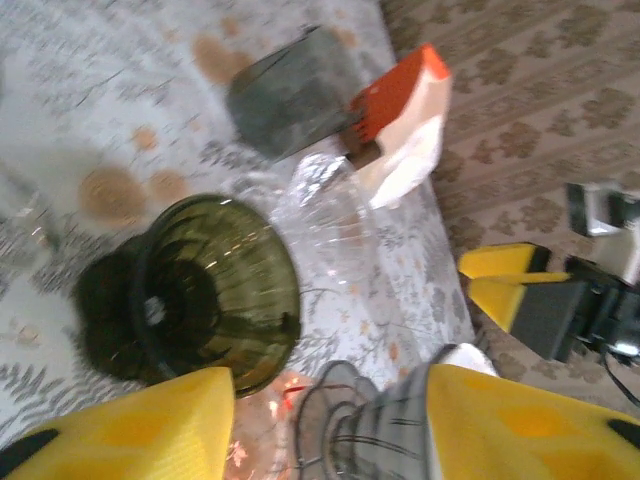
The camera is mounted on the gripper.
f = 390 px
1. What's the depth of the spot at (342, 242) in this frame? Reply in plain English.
The distance from the camera to the spot at (342, 242) is 0.36m.
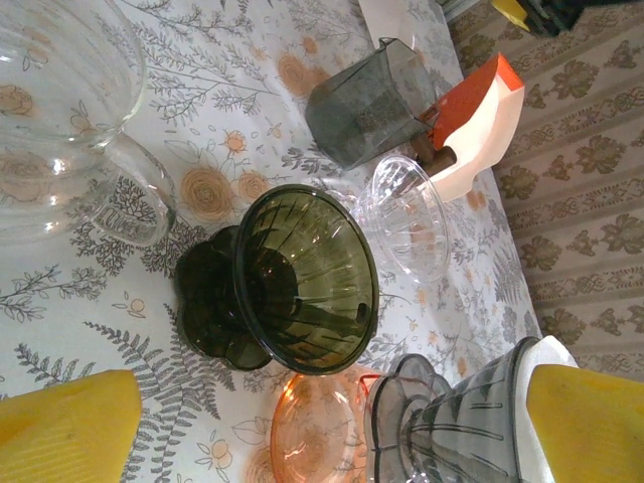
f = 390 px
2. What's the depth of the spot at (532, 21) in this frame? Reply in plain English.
The distance from the camera to the spot at (532, 21) is 0.33m.
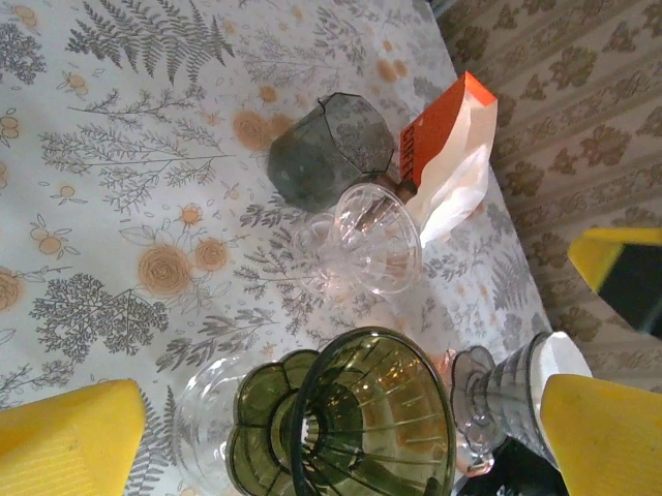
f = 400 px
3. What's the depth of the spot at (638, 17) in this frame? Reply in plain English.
The distance from the camera to the spot at (638, 17) is 0.59m.
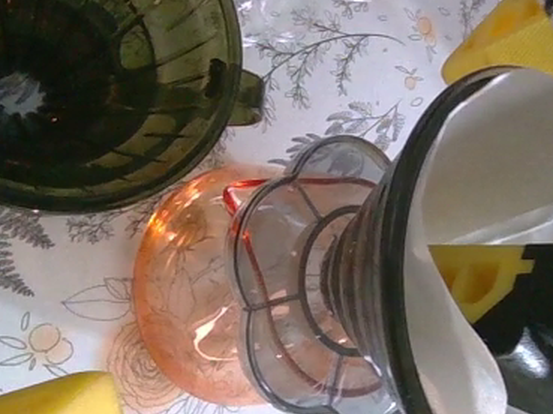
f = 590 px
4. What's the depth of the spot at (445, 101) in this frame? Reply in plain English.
The distance from the camera to the spot at (445, 101) is 0.12m.
